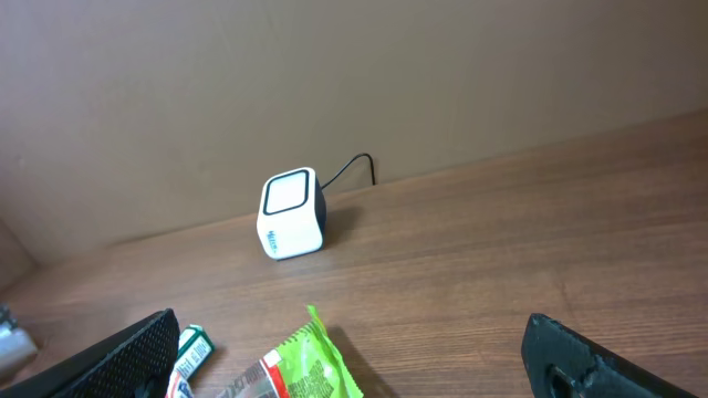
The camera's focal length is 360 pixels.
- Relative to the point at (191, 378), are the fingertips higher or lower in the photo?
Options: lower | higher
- higher
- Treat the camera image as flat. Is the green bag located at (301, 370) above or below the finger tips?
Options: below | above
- below
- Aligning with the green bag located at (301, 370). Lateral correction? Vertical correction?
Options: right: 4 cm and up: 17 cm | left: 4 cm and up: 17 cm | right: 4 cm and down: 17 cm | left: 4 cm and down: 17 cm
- left: 4 cm and down: 17 cm
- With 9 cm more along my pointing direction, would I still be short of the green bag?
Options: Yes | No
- Yes
